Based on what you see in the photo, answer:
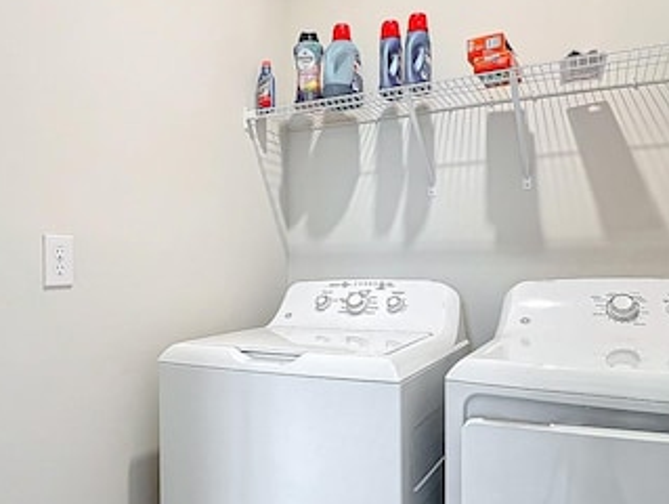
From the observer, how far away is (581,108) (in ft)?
5.89

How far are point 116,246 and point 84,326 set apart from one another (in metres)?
0.22

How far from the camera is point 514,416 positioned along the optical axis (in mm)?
1099

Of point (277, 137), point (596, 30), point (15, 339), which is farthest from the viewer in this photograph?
point (277, 137)

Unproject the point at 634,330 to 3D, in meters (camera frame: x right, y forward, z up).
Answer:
(0.77, 1.46, -0.21)

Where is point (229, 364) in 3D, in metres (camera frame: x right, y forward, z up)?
(-0.25, 1.34, -0.27)

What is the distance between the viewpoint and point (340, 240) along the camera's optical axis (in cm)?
214

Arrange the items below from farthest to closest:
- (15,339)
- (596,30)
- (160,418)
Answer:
(596,30), (160,418), (15,339)

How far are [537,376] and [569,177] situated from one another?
3.09ft

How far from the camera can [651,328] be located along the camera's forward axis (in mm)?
1447

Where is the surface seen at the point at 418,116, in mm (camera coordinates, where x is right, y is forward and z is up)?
(292, 1999, 466)

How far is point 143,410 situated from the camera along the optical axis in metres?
1.53

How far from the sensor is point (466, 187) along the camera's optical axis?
1939mm

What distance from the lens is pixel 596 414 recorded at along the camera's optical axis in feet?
3.38

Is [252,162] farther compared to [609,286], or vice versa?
[252,162]

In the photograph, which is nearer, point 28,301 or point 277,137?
point 28,301

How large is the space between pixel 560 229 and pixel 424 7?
91 cm

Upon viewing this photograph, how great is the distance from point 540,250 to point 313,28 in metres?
1.23

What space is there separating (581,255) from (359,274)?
0.75 meters

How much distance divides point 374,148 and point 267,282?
634 millimetres

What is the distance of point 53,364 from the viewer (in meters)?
1.29

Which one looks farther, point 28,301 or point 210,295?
point 210,295

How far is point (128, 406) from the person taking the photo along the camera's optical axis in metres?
1.49
